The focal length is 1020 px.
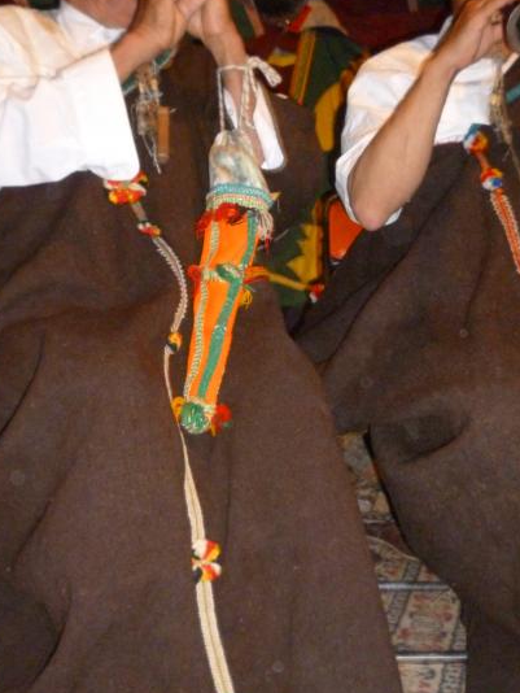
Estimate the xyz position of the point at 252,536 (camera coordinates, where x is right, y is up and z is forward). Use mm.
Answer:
(-9, -240, 1299)

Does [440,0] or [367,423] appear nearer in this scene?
[367,423]

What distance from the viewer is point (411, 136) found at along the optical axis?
5.12 ft

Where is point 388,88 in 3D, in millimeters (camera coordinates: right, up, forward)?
(221, 443, 1735)

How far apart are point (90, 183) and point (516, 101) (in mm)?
749

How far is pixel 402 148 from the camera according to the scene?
5.14 ft

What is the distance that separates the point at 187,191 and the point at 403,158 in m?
0.35

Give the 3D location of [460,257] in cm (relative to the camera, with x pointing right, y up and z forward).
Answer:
(32, 14, 160)

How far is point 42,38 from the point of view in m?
1.66

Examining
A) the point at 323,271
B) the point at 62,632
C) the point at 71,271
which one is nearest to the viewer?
the point at 62,632

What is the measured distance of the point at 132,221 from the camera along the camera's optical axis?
5.08 feet

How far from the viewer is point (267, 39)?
98.9 inches

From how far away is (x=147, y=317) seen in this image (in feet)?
4.61

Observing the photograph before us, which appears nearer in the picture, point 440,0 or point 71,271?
point 71,271

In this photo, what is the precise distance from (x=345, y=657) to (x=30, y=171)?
77 cm

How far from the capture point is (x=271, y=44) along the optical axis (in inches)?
98.0

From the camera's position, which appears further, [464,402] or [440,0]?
[440,0]

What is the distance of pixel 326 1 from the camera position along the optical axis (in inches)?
103

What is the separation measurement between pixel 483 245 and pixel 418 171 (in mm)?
164

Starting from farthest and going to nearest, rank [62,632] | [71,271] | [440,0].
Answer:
[440,0] > [71,271] > [62,632]

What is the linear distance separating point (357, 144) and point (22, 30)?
572 millimetres

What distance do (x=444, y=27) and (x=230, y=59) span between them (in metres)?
0.43

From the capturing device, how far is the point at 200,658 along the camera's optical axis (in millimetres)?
1221
